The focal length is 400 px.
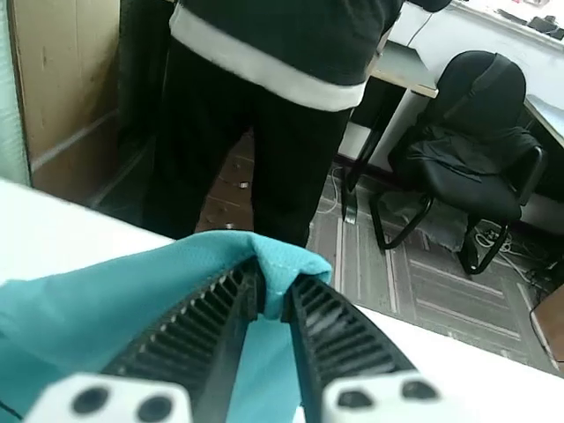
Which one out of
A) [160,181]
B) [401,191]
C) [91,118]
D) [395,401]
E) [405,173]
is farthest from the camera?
[401,191]

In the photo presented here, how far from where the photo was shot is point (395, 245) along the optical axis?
1779mm

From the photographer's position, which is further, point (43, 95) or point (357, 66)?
point (43, 95)

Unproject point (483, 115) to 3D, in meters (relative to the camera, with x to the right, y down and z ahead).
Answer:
(0.862, -0.430, 1.786)

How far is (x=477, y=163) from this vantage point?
1.76 meters

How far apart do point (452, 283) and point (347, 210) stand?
57.7 centimetres

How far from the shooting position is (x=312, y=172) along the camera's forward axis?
87.8 centimetres

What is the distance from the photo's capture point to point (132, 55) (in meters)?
1.52

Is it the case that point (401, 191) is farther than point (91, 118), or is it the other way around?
point (401, 191)

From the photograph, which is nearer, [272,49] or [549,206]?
[272,49]

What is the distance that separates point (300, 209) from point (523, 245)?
71.61 inches

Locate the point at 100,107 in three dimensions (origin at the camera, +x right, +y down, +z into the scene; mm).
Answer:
(-653, -358, 1374)

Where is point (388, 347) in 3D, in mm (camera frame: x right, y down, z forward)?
(22, 31, 91)

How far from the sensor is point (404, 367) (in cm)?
8.5

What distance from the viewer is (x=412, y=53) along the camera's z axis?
184.1 centimetres

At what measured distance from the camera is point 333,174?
7.154 feet

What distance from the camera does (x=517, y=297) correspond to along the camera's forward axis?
1.90m

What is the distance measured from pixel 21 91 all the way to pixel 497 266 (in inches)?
82.55

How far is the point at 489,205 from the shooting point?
1650 millimetres

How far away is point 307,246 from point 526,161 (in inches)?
40.77

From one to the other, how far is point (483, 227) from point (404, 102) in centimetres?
81.4

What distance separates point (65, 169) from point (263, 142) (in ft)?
2.62

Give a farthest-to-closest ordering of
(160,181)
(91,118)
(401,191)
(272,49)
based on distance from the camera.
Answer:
(401,191)
(91,118)
(160,181)
(272,49)
